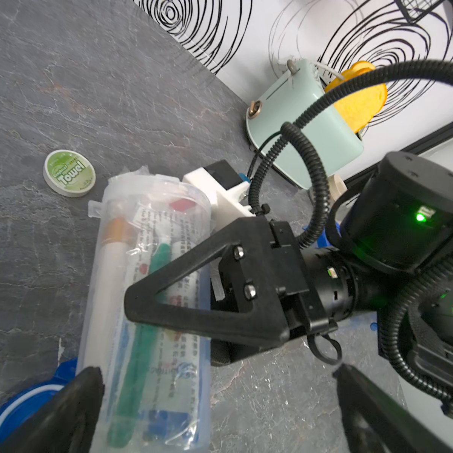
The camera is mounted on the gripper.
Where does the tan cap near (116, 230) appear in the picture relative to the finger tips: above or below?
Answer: Above.
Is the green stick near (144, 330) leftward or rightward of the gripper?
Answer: Left.
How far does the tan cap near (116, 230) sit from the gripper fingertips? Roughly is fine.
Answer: 0.10 meters.
